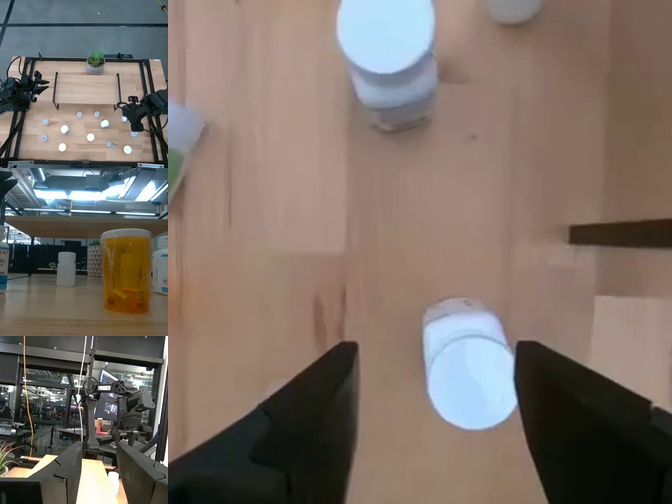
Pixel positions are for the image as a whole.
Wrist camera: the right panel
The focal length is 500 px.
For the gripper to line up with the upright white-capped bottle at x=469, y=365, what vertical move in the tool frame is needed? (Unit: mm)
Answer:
50 mm down
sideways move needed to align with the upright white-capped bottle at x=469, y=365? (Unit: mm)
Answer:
21 mm right
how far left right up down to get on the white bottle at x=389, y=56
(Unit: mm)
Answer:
12 mm left, then 68 mm up
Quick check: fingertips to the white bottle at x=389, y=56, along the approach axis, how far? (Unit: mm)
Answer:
About 119 mm
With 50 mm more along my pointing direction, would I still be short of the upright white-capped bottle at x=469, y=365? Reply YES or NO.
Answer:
YES
